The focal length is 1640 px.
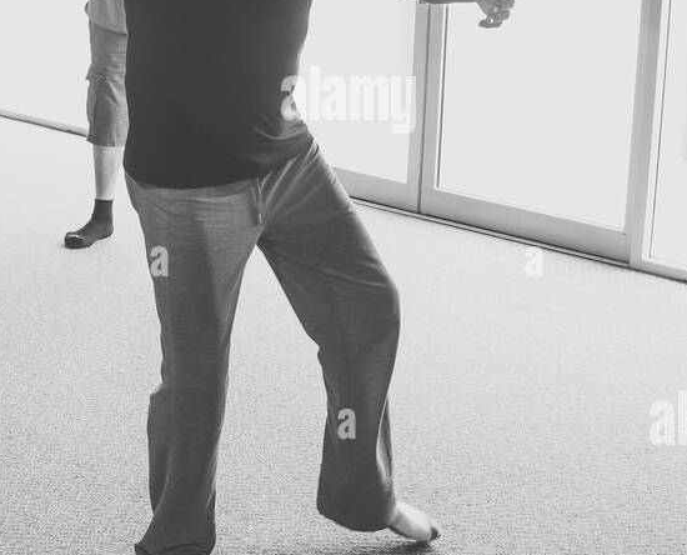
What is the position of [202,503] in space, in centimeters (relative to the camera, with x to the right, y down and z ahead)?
(-27, 43, 321)

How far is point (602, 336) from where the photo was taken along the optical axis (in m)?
5.04

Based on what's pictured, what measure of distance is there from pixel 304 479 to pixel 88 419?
26.1 inches

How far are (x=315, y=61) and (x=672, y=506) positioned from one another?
3.79 m

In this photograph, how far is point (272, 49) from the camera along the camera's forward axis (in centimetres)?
299

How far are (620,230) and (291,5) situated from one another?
3072 mm

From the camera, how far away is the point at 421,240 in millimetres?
6114

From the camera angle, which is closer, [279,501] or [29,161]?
[279,501]

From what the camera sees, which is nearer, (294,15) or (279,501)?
(294,15)

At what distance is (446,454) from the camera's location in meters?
4.10

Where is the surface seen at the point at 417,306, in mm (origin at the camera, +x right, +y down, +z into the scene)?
(240, 93, 5301)

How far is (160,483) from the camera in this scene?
3243 mm

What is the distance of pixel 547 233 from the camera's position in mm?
6064

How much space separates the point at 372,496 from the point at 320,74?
3914 mm

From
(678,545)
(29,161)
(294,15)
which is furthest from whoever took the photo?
(29,161)

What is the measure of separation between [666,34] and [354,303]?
2.73 metres

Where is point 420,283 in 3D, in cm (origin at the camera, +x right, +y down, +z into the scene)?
(26, 2, 557)

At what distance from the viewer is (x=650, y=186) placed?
570 centimetres

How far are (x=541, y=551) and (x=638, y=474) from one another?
0.55 metres

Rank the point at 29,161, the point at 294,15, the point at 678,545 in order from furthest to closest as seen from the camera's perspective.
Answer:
the point at 29,161, the point at 678,545, the point at 294,15

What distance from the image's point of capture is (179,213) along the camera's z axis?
299 centimetres

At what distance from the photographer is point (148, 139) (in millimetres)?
2989
